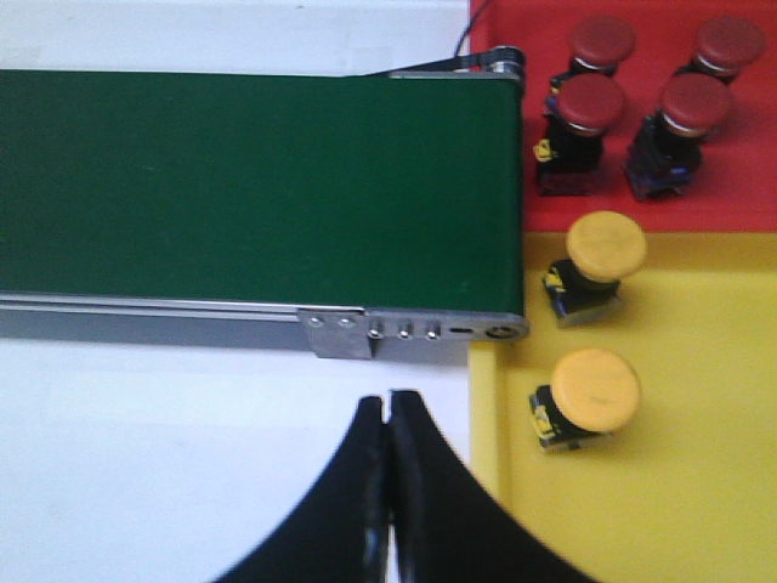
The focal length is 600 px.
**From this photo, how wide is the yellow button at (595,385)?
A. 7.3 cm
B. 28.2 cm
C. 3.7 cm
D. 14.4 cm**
C. 3.7 cm

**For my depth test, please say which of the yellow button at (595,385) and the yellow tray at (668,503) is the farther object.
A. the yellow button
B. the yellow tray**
B. the yellow tray

